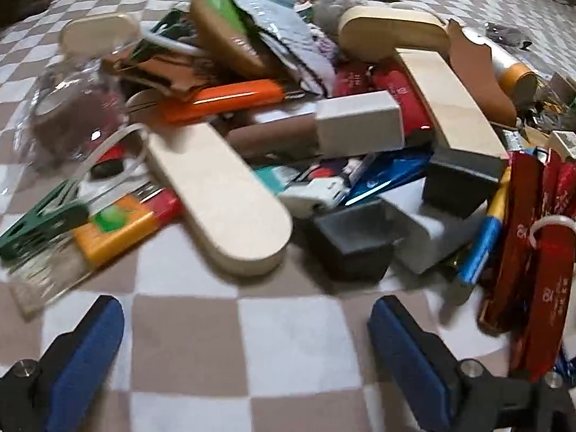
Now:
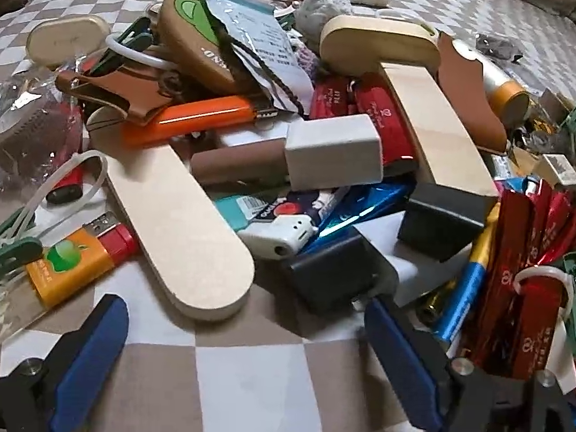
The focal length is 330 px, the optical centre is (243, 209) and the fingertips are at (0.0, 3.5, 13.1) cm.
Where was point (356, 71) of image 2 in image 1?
[373, 56]
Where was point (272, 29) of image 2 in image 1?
[295, 20]
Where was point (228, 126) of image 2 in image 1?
[259, 106]
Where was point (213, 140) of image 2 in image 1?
[245, 119]
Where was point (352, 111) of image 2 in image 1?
[372, 90]
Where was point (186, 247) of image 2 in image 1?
[228, 209]
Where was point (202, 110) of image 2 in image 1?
[235, 91]
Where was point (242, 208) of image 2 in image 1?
[278, 177]
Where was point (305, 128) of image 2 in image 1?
[332, 102]
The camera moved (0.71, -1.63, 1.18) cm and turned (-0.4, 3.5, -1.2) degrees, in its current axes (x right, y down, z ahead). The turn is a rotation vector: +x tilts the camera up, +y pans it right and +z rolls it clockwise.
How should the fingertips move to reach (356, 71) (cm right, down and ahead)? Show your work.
Same point in image 1: (373, 56)
Lens distortion: too large to triangulate
Depth by eye ≈ 20.3 cm
Right of the camera ≈ 7.8 cm
Down from the camera ≈ -9.5 cm
Offset = (right, down, depth) - fingertips = (7.8, -9.5, 20.3) - (0.0, 3.5, 13.1) = (7.8, -13.0, 7.2) cm
If I closed now, would that point be between the fingertips? no
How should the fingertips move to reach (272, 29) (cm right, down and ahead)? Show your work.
Same point in image 1: (295, 20)
Lens distortion: too large to triangulate
Depth by eye ≈ 19.9 cm
Right of the camera ≈ 2.0 cm
Down from the camera ≈ -12.2 cm
Offset = (right, down, depth) - fingertips = (2.0, -12.2, 19.9) - (0.0, 3.5, 13.1) = (2.0, -15.7, 6.8) cm
If I closed now, would that point be between the fingertips? no
